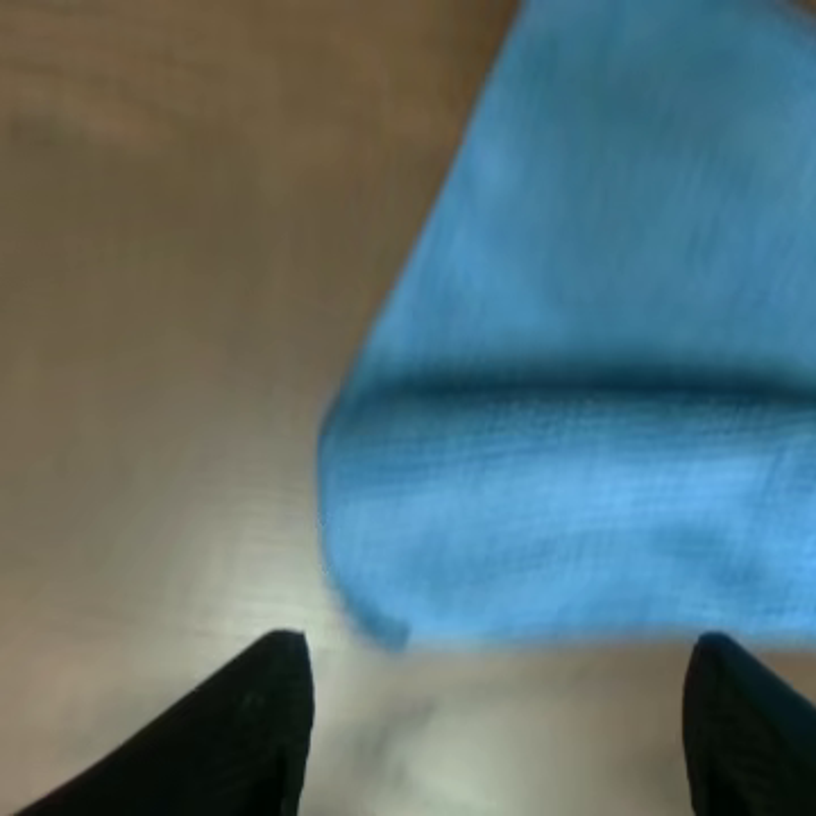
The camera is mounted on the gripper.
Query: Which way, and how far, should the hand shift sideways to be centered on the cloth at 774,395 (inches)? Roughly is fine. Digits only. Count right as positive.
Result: 4
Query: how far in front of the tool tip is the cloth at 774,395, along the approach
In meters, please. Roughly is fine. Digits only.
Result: 0.17
